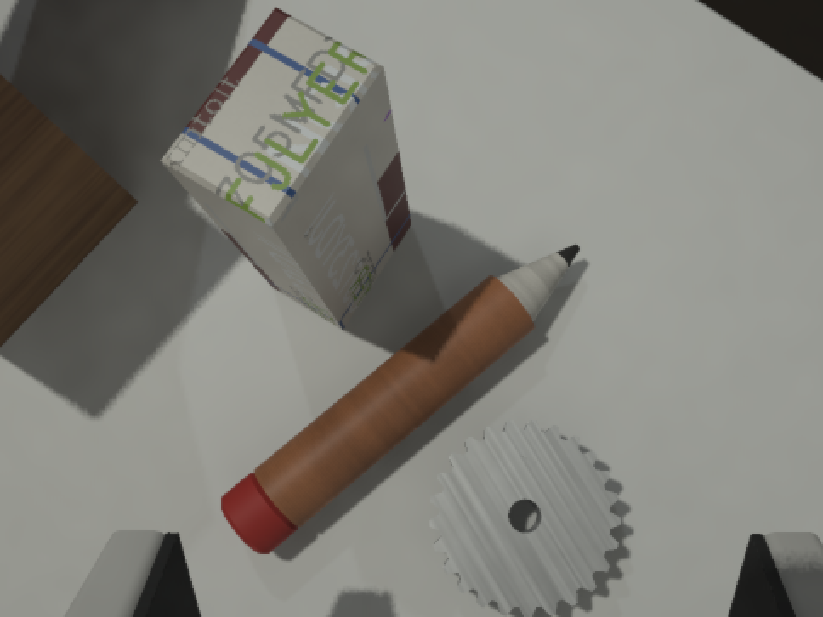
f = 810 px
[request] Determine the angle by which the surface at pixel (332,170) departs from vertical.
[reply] 0°.
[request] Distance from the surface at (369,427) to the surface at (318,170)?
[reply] 0.060 meters.
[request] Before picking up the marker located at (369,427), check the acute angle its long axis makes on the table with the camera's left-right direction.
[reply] 40°.
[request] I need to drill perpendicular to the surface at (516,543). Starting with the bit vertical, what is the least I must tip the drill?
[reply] 1°.
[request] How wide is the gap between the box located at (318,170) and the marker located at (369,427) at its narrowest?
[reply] 0.012 meters.
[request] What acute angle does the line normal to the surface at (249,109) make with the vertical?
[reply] 0°.
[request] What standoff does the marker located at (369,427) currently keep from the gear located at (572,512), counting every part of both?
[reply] 0.008 meters.
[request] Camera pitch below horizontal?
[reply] 76°.
